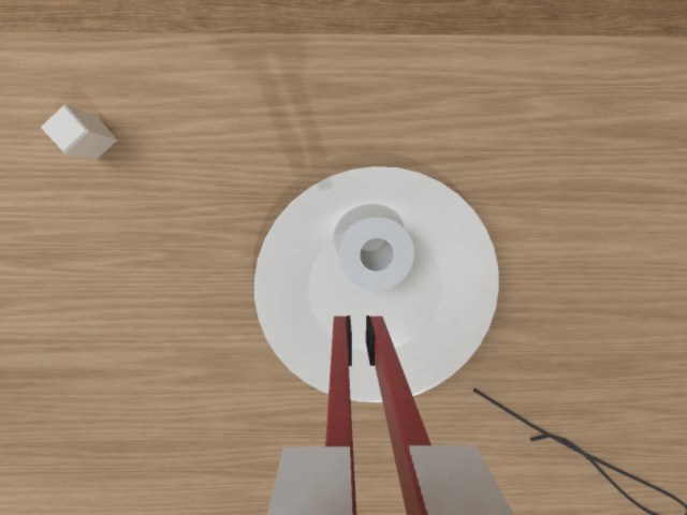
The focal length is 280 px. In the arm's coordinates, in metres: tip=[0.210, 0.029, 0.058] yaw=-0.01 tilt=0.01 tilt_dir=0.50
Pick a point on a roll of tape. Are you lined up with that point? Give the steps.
Roll of tape: at (384, 270)
Going straight down, the gripper lands at: (349, 276)
Offset right in the picture ≈ 0.033 m
Offset up in the picture ≈ 0.010 m
Picture right, in the arm's axes = (cos(yaw), sin(yaw)) = (cos(-0.01), sin(-0.01)) = (1.000, -0.010)
Picture up, in the arm's axes = (-sin(yaw), cos(yaw)) = (0.010, 1.000)
Move = offset right × picture right + offset up × picture up = 0.033 × (1.000, -0.010) + 0.010 × (0.010, 1.000) = (0.033, 0.010) m
Goal = tip + move = (0.210, 0.029) + (0.033, 0.010) = (0.243, 0.039) m
Length of the move = √(0.033² + 0.010²) = 0.034 m
Lined up (within 0.02 m)? 0.034 ≥ 0.02, so no
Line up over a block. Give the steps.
Block: at (78, 133)
Going straight down, the gripper lands at: (349, 276)
Offset right in the picture ≈ -0.226 m
Offset up in the picture ≈ 0.134 m
Picture right, in the arm's axes = (cos(yaw), sin(yaw)) = (cos(-0.01), sin(-0.01)) = (1.000, -0.010)
Picture up, in the arm's axes = (-sin(yaw), cos(yaw)) = (0.010, 1.000)
Move = offset right × picture right + offset up × picture up = -0.226 × (1.000, -0.010) + 0.134 × (0.010, 1.000) = (-0.225, 0.136) m
Goal = tip + move = (0.210, 0.029) + (-0.225, 0.136) = (-0.015, 0.165) m
Length of the move = √((-0.225)² + 0.136²) = 0.263 m
Lined up to begin with (within 0.02 m)? 0.263 ≥ 0.02, so no
